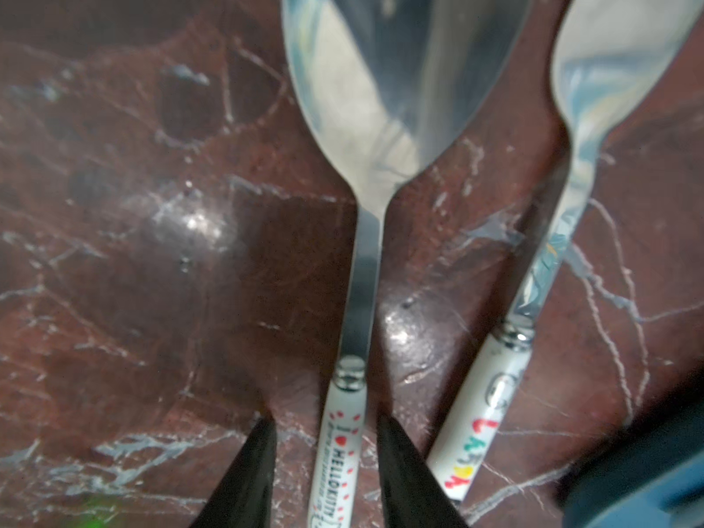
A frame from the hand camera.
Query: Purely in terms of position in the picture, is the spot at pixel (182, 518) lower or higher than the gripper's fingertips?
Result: lower
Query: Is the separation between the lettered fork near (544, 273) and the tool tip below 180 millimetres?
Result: yes
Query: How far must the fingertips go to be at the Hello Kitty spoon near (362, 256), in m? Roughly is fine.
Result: 0.06 metres
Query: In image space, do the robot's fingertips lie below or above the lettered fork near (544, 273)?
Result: below
